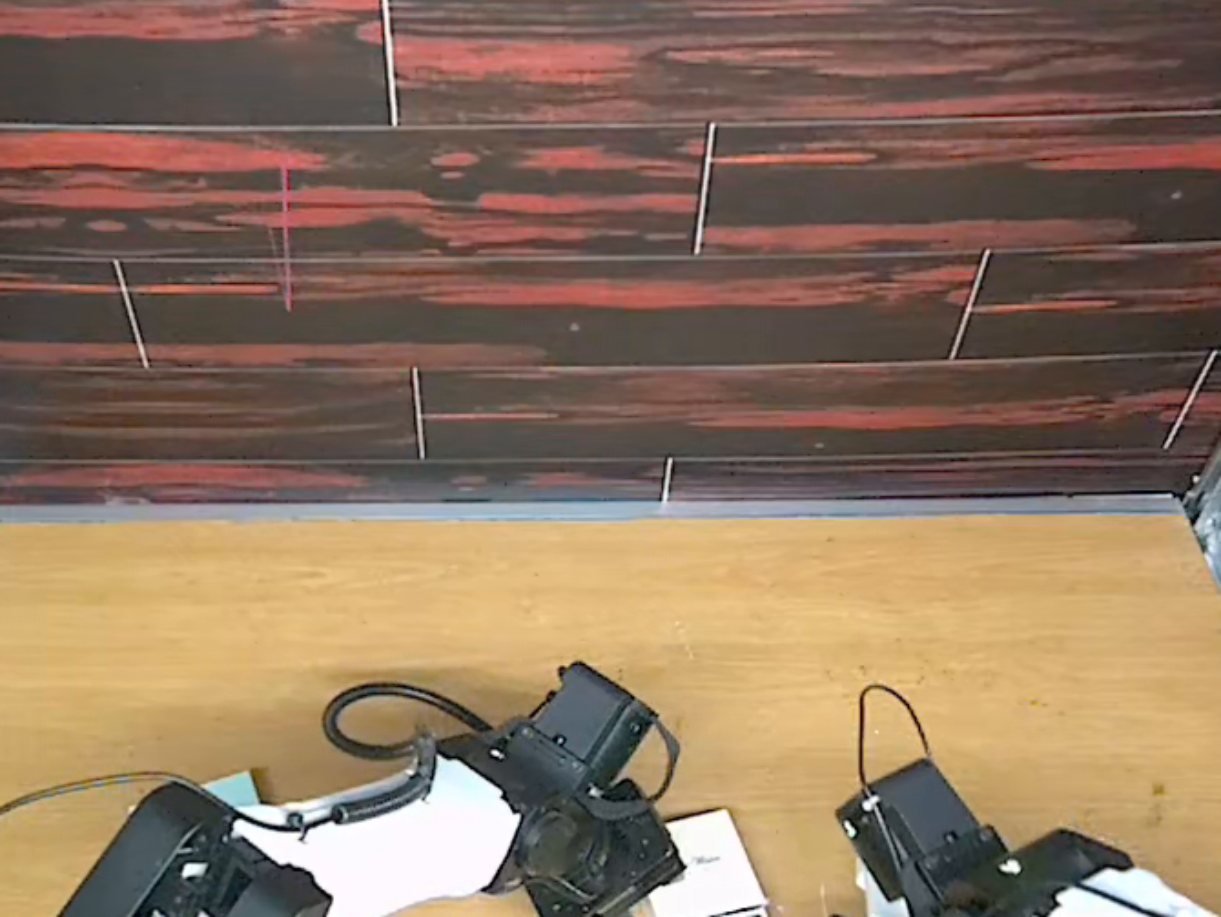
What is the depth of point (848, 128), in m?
0.950
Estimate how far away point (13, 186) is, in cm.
99.1
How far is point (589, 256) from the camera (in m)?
1.024
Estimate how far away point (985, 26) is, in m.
0.890
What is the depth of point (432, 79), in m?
0.916
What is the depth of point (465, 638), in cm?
114.2
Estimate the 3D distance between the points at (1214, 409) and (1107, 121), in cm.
34.2
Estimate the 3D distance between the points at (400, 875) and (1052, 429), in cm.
82.7
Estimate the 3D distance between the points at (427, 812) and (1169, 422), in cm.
86.7
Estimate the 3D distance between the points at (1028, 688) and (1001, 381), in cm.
26.1
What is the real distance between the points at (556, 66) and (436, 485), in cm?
42.6
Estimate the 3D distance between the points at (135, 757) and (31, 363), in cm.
34.7
